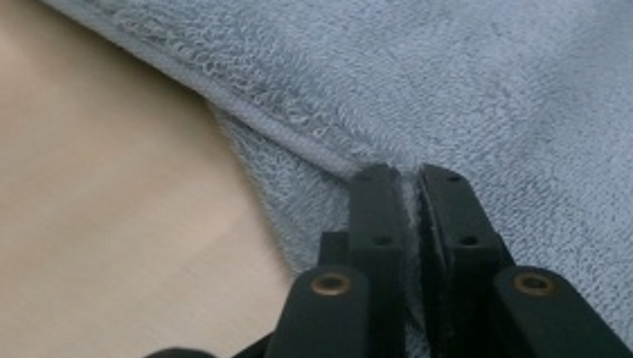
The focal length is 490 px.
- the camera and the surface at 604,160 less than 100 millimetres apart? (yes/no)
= no
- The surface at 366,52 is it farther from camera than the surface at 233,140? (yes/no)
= yes
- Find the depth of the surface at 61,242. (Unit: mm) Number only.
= 127
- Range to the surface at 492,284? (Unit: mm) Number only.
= 69
